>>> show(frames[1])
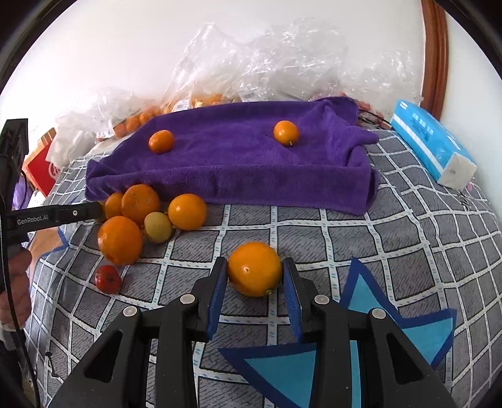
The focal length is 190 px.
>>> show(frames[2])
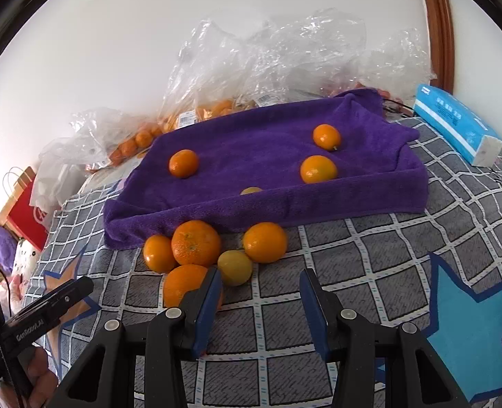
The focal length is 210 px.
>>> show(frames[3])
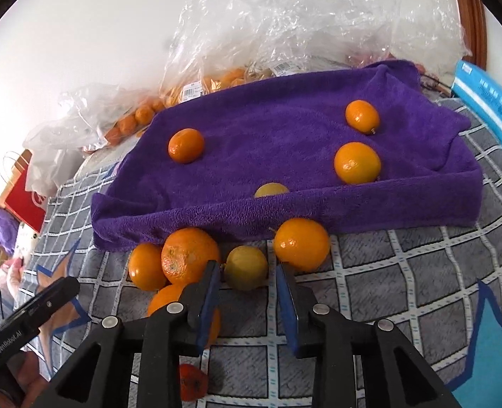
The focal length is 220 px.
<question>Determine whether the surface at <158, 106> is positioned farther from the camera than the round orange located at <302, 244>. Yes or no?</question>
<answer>yes</answer>
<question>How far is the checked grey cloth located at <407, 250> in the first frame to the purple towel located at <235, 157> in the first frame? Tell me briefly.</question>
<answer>roughly 205 mm</answer>
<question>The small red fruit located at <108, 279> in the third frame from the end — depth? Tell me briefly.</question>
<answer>About 113 mm from the camera.</answer>
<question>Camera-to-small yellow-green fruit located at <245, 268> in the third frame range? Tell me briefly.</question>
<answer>Roughly 114 mm.</answer>
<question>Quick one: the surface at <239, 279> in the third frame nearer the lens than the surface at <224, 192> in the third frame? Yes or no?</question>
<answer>yes</answer>
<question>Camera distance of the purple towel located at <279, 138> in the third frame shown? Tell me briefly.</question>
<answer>Roughly 210 mm from the viewpoint.</answer>
